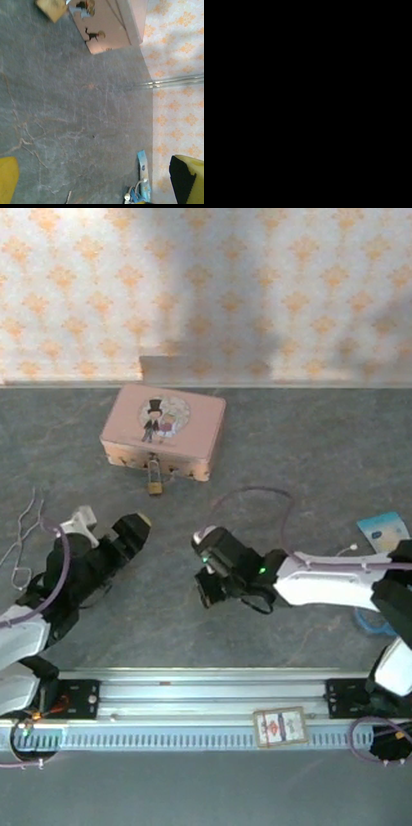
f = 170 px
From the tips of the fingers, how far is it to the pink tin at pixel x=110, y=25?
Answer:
8.0 in.
